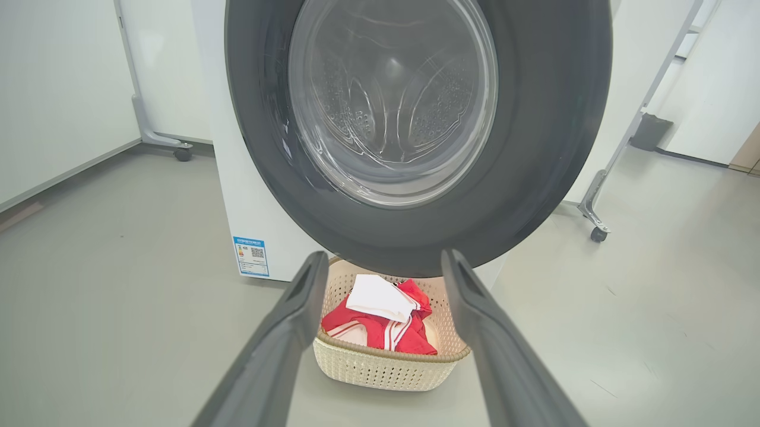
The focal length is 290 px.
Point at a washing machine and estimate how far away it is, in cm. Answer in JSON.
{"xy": [405, 110], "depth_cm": 51.0}
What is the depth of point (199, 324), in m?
0.518
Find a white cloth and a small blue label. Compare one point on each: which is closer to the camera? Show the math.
White cloth: pixel (376, 298), depth ≈ 52.9 cm
Small blue label: pixel (249, 247), depth ≈ 61.2 cm
Compare the depths: 52.9 < 61.2
Answer: white cloth
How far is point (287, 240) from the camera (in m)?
0.604
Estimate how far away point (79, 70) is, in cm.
78.0
